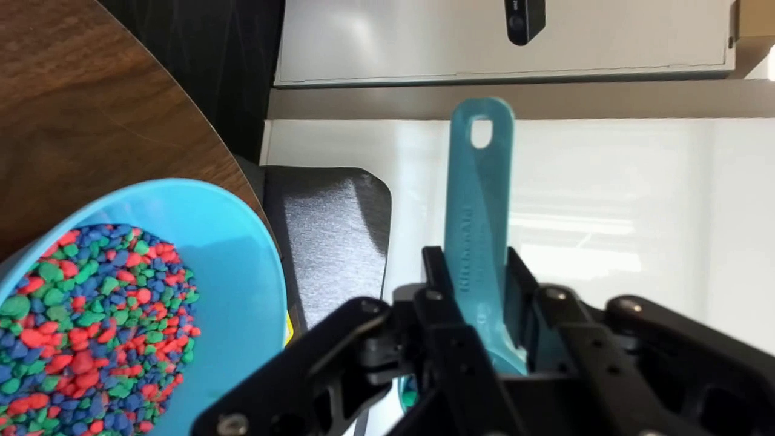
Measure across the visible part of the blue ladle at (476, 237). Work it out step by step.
Real size ≈ 2.2 cm
Edges: (444, 239), (507, 236)
Size in the image = √((507 − 444)² + (239 − 236)²) = 63 px
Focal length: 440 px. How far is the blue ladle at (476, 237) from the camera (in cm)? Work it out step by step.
Distance from the camera = focal length × real size ÷ size in the image = 440 × 2.2 ÷ 63 = 15.4 cm
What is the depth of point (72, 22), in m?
0.207
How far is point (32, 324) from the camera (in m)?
0.184
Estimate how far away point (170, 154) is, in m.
0.263
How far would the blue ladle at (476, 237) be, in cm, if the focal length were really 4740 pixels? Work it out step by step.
Distance from the camera = focal length × real size ÷ size in the image = 4740 × 2.2 ÷ 63 = 165.5 cm
